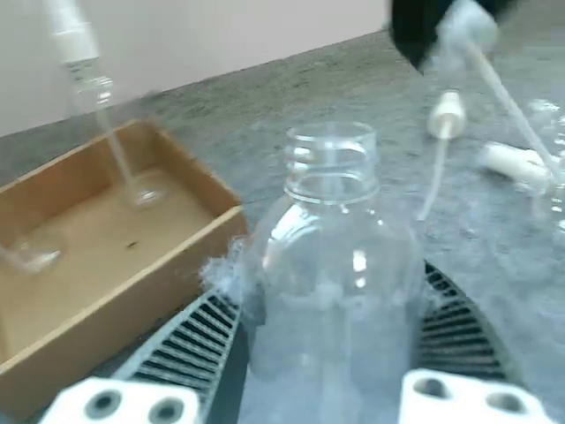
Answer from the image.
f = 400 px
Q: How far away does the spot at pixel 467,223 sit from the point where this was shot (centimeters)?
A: Estimated at 24.1 cm.
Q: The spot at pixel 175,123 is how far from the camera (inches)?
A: 14.8 in.
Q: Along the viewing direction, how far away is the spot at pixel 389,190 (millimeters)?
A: It's roughly 271 mm from the lens.
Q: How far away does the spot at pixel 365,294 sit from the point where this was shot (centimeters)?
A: Close to 10.0 cm.
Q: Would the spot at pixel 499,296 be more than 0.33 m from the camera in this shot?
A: No
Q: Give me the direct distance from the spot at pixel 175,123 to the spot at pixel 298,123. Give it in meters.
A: My estimate is 0.121 m.
